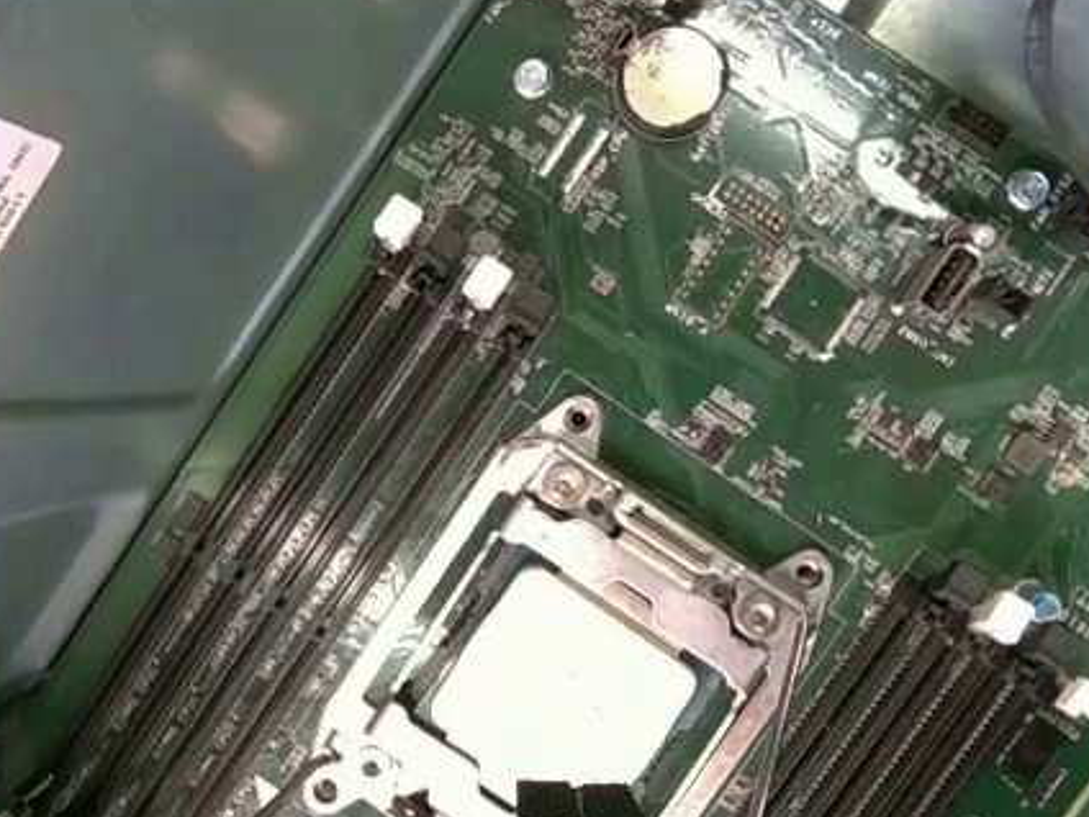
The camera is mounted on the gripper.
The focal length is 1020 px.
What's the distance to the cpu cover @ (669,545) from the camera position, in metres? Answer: The camera is 0.201 m from the cpu cover @ (669,545).
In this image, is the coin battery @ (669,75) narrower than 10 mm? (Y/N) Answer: N
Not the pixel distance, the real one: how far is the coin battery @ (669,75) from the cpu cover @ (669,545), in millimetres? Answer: Estimated: 92 mm.
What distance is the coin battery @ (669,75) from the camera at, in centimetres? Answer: It's roughly 19.9 cm from the lens.
